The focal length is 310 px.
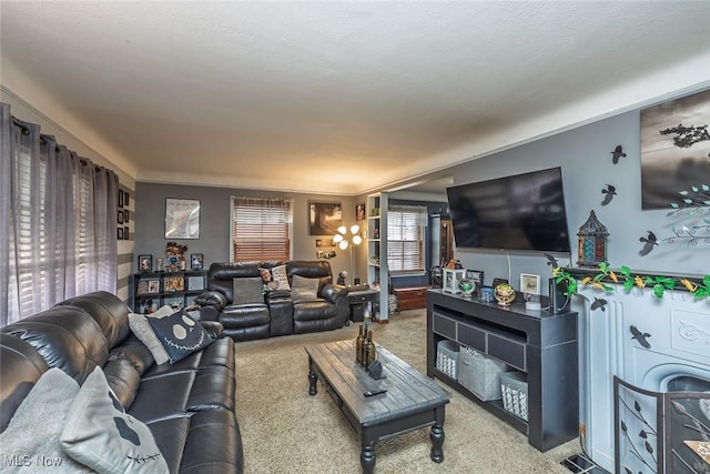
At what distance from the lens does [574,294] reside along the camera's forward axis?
2180 mm

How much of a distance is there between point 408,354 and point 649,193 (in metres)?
2.80

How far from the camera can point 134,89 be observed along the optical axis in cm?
221

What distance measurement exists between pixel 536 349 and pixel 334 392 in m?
1.40

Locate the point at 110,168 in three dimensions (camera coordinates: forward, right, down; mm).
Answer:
(3797, -2983, -839)

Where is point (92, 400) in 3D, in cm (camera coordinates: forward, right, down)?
(106, -89, 55)

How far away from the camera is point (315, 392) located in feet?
9.05

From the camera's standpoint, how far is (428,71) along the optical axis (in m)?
1.97

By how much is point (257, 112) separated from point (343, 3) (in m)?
1.44

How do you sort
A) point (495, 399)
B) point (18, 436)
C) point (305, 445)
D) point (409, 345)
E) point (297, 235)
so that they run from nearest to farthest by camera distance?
1. point (18, 436)
2. point (305, 445)
3. point (495, 399)
4. point (409, 345)
5. point (297, 235)

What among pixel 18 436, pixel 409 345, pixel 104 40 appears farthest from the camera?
pixel 409 345

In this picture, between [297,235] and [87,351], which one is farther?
[297,235]

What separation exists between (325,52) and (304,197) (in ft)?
14.4

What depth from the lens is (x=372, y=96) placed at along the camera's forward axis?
2307 mm

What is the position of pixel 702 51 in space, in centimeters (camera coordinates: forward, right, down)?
(175, 195, -104)

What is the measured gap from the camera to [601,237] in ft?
7.29

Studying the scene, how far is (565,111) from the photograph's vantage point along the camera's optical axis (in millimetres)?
2488

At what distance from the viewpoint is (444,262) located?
22.1 ft

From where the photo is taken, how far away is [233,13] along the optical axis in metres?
1.45

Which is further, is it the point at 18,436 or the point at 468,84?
the point at 468,84

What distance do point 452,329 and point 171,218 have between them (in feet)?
15.3

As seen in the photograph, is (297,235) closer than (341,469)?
No

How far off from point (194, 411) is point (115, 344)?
0.92 m
